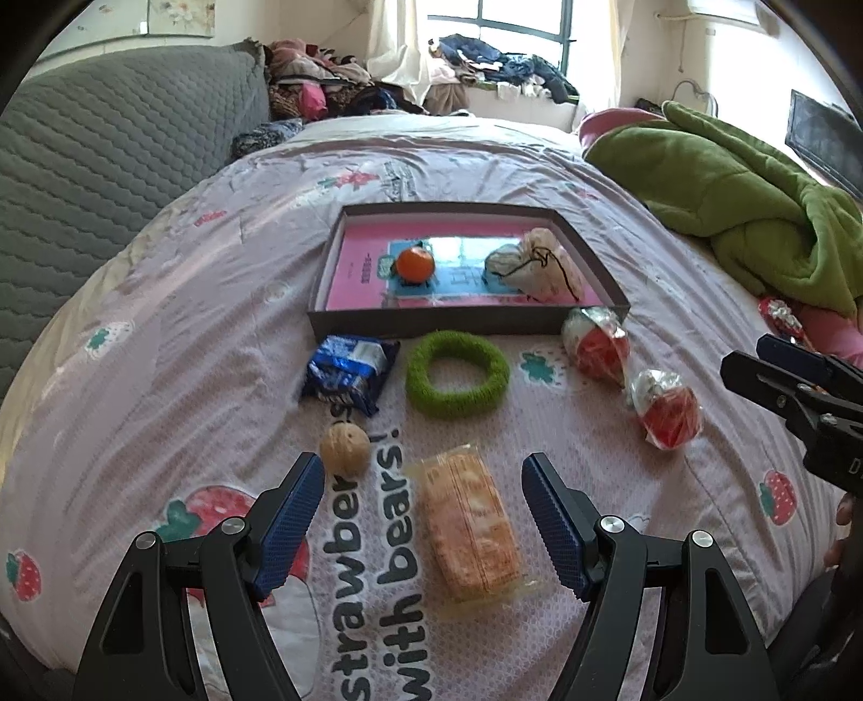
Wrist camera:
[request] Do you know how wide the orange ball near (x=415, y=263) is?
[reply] 3.8 cm, roughly.
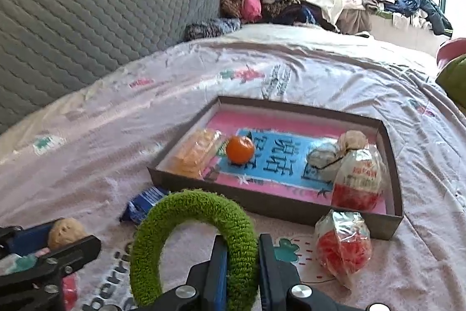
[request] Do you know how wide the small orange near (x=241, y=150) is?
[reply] 3.7 cm, roughly.
